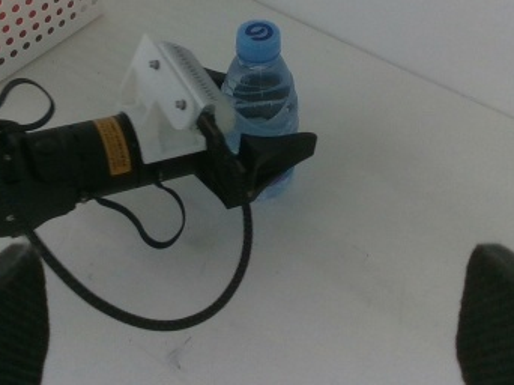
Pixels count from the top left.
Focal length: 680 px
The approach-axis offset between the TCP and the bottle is 14.6 inches.
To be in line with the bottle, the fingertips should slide 0.9 inches to the right.
